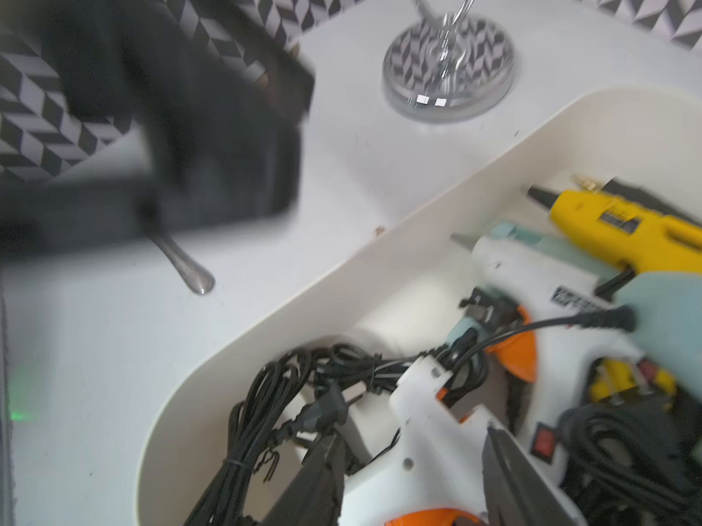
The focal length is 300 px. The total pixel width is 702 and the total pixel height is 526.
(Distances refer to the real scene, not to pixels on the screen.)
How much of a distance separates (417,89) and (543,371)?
0.902 feet

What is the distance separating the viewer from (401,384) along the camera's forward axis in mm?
142

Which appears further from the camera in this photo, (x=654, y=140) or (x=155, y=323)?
(x=155, y=323)

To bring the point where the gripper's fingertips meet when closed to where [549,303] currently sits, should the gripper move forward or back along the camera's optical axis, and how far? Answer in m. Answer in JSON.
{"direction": "forward", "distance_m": 0.045}

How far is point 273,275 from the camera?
258 millimetres

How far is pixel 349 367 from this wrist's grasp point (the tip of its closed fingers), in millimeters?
94

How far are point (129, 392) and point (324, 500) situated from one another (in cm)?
24.4

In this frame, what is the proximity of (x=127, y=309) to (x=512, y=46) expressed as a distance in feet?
1.485

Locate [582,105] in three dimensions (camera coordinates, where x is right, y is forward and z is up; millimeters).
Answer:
(157, 187, 100)

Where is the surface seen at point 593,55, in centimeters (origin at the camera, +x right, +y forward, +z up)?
(25.4, 28.8, 20.3)

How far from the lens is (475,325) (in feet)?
0.520

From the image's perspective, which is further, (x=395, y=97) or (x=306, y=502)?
(x=395, y=97)

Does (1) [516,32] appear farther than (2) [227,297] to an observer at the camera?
Yes

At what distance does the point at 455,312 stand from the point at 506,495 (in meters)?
0.138

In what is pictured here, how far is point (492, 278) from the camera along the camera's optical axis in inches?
6.30

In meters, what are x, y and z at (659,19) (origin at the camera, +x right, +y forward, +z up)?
(0.329, 0.286, 0.243)

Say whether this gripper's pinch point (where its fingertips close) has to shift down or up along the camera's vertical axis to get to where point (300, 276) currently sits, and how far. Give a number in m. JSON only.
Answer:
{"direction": "up", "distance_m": 0.041}

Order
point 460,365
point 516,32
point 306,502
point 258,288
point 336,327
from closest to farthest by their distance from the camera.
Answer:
point 306,502, point 460,365, point 336,327, point 258,288, point 516,32

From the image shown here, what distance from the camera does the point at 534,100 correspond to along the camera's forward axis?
0.276 m

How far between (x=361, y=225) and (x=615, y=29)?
13.76 inches

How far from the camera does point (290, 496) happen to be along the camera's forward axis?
6.5cm

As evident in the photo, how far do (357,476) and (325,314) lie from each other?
0.089 meters

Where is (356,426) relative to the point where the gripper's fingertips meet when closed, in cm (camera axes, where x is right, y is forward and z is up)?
(-1.0, 9.6, -4.6)

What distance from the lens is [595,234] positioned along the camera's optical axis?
0.148m

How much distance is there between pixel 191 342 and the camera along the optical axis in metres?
0.253

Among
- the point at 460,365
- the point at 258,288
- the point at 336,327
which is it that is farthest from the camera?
the point at 258,288

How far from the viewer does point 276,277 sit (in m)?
0.256
